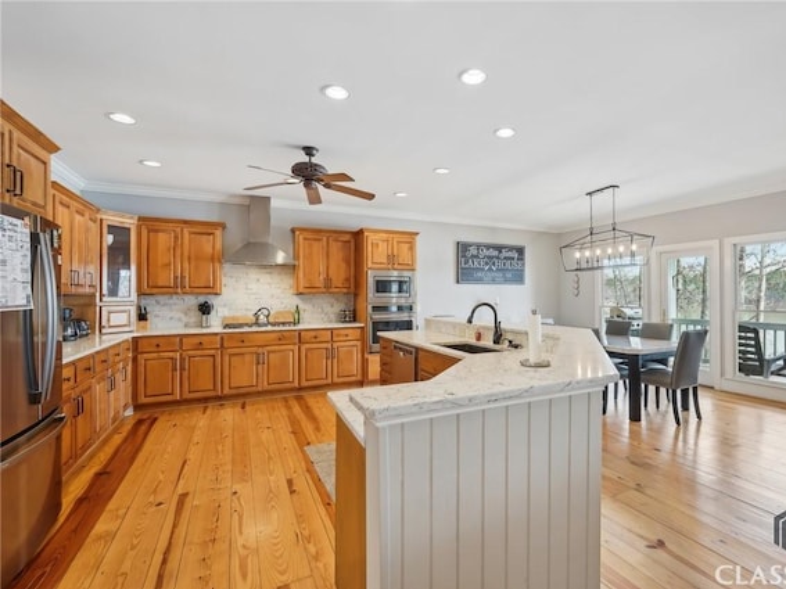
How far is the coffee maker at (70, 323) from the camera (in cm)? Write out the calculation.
Edge pixels: (68, 307), (71, 340)
True size ≈ 31.2 cm
Size in the image = √((71 − 68)² + (340 − 307)²) = 33 px
Focal length ≈ 410 px
Distance from the camera = focal length × true size / size in the image = 410 × 31.2 / 33 = 387.6 cm
